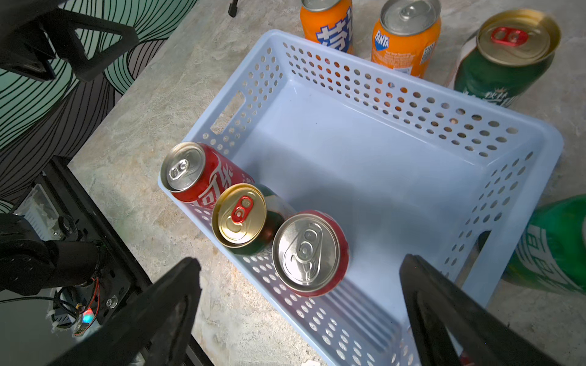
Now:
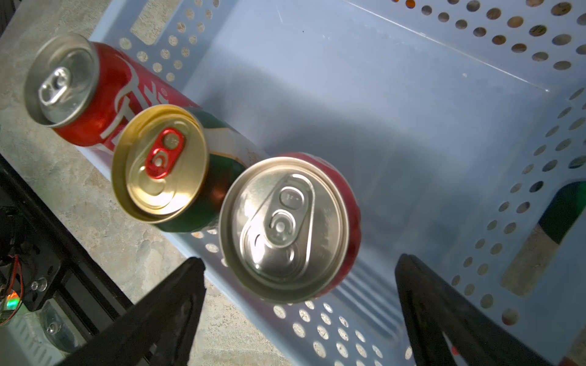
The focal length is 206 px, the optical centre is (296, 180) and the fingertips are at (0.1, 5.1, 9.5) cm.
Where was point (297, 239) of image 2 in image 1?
[313, 257]
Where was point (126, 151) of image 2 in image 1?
[218, 207]
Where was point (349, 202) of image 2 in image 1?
[341, 239]
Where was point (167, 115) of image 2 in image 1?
[243, 188]
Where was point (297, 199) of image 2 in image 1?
[313, 236]
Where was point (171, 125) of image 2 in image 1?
[245, 194]
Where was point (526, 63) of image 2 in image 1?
[460, 152]
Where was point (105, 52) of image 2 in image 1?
[207, 151]
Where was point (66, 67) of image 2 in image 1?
[186, 159]
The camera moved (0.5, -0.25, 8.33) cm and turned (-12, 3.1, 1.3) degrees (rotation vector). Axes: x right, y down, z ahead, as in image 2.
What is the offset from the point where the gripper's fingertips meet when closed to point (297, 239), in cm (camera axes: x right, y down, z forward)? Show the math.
Match in image 1: (313, 257)
Lens distortion: small, but non-square pixels can throw off triangulation
Depth by eye ≈ 8.7 cm
Right of the camera ≈ 0.0 cm
Down from the camera ≈ 2.3 cm
From the fingertips = (right, down, depth) - fingertips = (0.0, 2.3, 8.7) - (0.1, 5.1, 9.5) = (-0.1, -2.8, -0.8) cm
If I closed now, would that point be between the fingertips? no
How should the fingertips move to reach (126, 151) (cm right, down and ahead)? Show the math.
Match in image 1: (218, 207)
Lens distortion: small
Corrected for the turn = (218, 207) rotated by (12, -3.1, -1.3) degrees = (206, 166)
Disparity in x = 206 - 126 = 80 px
Pixels from centre = 206 - 296 = -90 px
Depth = (focal length · move right - pixels from centre · move ahead) / disparity = (206 · 0.5 - (-90) · 8.33) / 80 = (103 - (-749.7)) / 80 = 852.7 / 80 = 10.7 cm
Right of the camera = (x - centre x) · depth / focal length = (126 - 296) · 10.7 / 206 = -8.8 cm
Down from the camera = (y - centre y) · depth / focal length = (151 - 180) · 10.7 / 206 = -1.5 cm
From the fingertips = (right, down, depth) - fingertips = (-8.8, -1.5, 10.7) - (0.1, 5.1, 9.5) = (-8.9, -6.6, 1.2) cm
If I closed now, would that point be between the fingertips? no
